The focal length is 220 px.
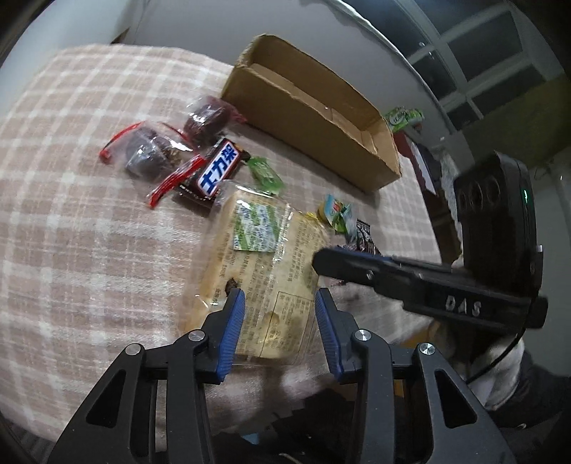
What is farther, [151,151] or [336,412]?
[336,412]

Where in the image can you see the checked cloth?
(71, 214)

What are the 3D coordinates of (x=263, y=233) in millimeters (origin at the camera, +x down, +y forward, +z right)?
(-3, 135, -11)

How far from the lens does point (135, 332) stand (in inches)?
4.40

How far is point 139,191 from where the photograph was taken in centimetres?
14.1

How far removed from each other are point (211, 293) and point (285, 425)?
142mm

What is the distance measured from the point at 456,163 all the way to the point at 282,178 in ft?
5.084

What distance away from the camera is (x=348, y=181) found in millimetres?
290

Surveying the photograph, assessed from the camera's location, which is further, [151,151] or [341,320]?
[151,151]

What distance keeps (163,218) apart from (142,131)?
72mm

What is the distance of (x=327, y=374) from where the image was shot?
180mm

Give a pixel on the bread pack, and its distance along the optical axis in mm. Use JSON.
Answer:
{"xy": [259, 264], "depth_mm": 130}

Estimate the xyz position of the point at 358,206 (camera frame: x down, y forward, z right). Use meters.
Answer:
(-0.043, 0.289, 0.107)

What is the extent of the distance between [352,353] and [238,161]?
0.553 feet

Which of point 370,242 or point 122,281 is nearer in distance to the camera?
point 122,281

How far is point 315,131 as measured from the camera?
21.7cm

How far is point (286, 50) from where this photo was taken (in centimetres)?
24.7

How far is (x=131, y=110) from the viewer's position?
0.150 m

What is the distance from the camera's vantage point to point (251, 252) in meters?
0.129
